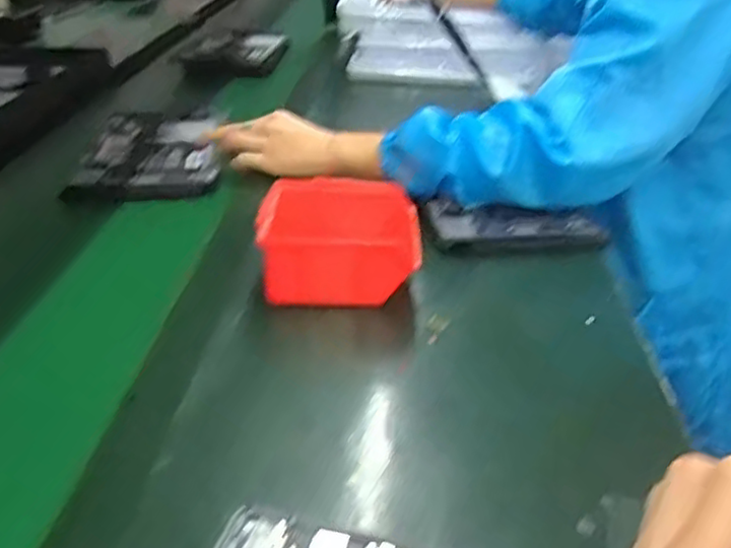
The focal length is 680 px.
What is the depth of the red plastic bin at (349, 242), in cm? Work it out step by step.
Opposite edges: (255, 243), (422, 243)
True span ≈ 14.9 cm
Span in pixels = 422 - 255 = 167 px
Depth = focal length · true span / span in pixels = 680 · 14.9 / 167 = 60.7 cm
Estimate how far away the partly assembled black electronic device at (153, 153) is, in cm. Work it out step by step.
Opposite edges: (66, 185), (219, 178)
True span ≈ 19.4 cm
Span in pixels = √((219 - 66)² + (185 - 178)²) = 153 px
Depth = focal length · true span / span in pixels = 680 · 19.4 / 153 = 86.2 cm
